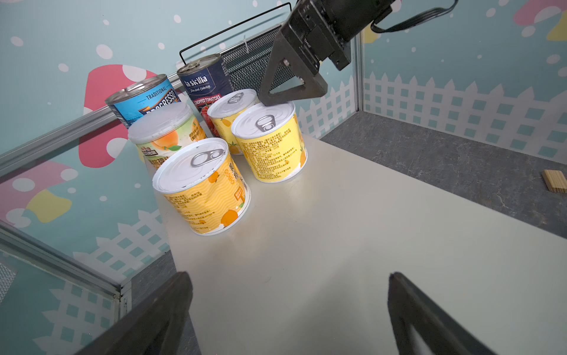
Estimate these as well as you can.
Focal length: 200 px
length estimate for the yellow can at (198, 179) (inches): 3.7
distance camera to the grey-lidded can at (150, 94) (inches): 10.2
